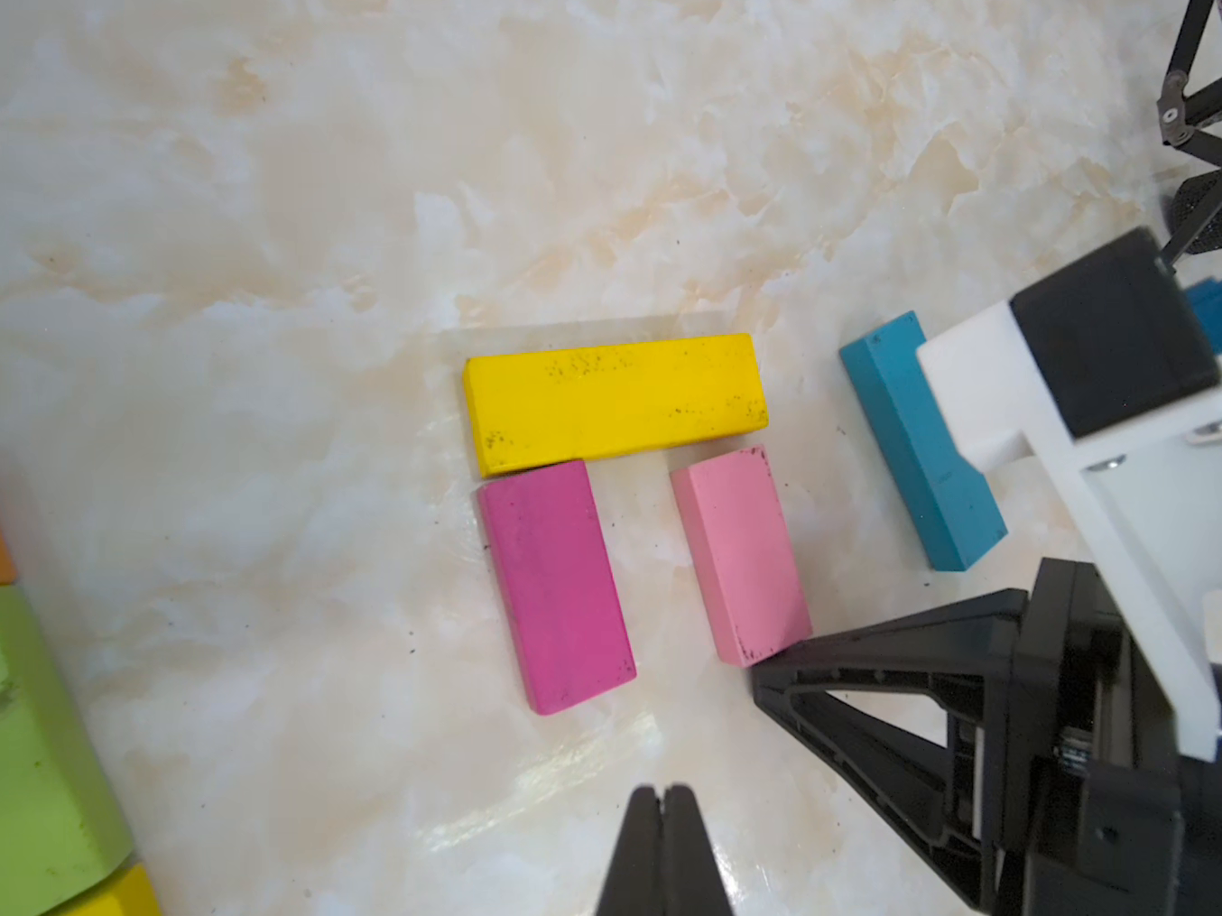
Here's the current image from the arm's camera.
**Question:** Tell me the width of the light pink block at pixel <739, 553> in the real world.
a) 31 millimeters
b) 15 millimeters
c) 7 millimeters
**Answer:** a

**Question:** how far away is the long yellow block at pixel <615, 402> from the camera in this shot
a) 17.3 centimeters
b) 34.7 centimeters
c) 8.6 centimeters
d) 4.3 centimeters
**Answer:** a

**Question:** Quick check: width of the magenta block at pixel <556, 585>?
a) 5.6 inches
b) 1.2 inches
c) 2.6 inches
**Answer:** b

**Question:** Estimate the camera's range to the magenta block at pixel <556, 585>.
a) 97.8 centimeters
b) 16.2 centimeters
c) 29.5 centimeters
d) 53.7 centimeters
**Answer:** b

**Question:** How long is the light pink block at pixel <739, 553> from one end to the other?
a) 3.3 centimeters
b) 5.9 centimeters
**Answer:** b

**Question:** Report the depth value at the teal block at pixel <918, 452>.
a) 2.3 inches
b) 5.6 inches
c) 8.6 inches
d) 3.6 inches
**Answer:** c

